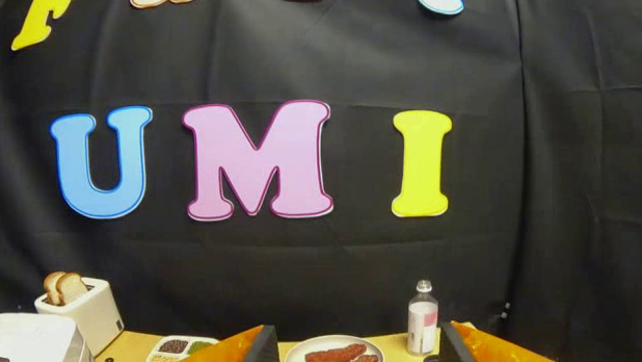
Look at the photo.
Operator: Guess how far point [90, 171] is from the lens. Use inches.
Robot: 26.7 inches
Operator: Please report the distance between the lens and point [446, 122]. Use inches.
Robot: 34.0 inches
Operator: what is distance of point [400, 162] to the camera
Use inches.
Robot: 33.1 inches
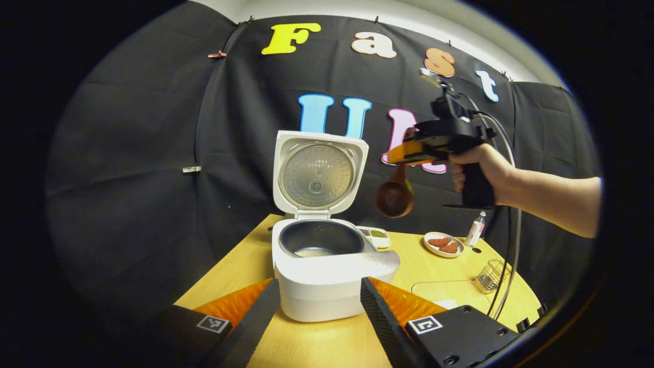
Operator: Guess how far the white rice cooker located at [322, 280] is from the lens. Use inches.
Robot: 9.5 inches
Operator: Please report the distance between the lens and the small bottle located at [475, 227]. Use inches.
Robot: 25.6 inches
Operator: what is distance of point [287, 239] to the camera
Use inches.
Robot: 17.3 inches
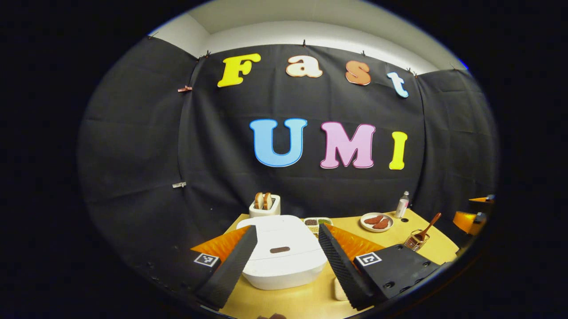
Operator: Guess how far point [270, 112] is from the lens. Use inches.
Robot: 29.9 inches
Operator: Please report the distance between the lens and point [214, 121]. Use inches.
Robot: 30.0 inches
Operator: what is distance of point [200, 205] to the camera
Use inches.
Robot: 32.0 inches
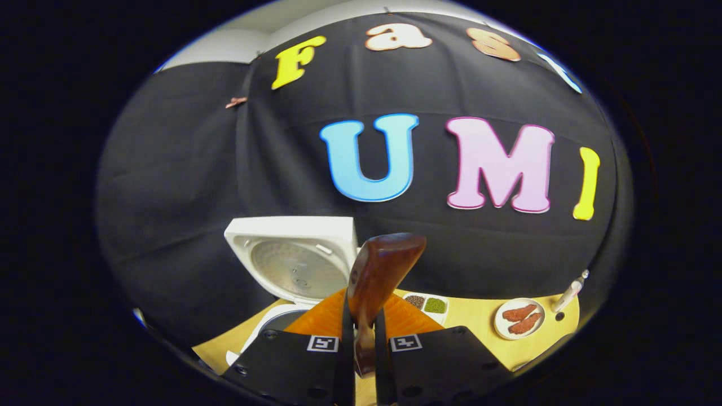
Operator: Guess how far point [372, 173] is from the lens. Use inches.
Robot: 22.5 inches
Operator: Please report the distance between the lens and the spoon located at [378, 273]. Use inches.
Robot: 2.9 inches
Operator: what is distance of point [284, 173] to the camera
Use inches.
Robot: 25.2 inches
